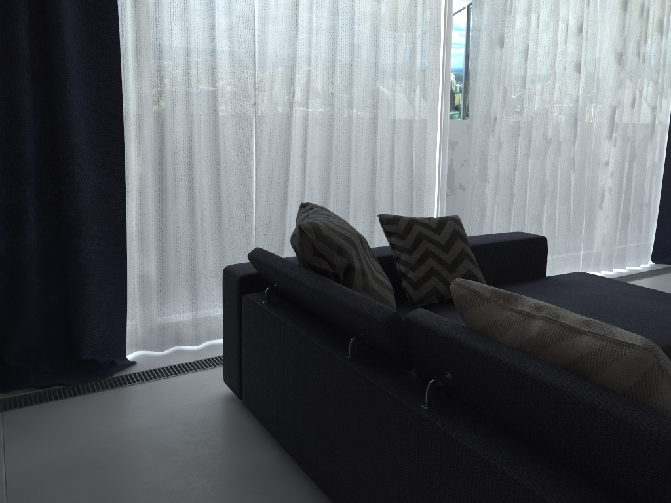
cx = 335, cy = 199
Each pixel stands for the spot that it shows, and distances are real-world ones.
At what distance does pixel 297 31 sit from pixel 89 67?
0.93 metres

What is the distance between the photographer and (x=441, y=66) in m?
3.34

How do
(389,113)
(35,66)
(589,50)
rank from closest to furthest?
(35,66) < (389,113) < (589,50)

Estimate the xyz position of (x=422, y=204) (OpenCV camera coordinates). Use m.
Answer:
(0.50, 0.02, 3.28)

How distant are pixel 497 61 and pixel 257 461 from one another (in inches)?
98.4

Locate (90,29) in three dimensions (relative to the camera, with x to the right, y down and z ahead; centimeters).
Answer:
(-95, -66, 225)

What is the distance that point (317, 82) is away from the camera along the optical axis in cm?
287

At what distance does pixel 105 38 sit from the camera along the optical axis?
2270 millimetres

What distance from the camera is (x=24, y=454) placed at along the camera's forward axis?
1.80 m

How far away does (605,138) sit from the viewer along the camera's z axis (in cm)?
394

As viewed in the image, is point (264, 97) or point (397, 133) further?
point (397, 133)

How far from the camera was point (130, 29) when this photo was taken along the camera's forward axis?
2397mm

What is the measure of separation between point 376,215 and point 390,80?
0.72 m

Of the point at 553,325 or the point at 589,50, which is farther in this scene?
the point at 589,50

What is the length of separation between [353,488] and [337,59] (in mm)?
2039

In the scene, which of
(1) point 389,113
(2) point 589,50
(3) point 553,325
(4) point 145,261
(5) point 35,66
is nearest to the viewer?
(3) point 553,325

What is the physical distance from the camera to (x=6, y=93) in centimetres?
211

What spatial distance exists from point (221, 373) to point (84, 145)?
1.07m

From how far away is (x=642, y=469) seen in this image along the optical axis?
867 mm

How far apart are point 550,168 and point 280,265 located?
252cm

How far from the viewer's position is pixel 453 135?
11.7 feet

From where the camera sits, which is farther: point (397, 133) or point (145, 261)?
point (397, 133)

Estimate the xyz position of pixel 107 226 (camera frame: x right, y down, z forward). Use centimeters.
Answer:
(-93, 11, 236)
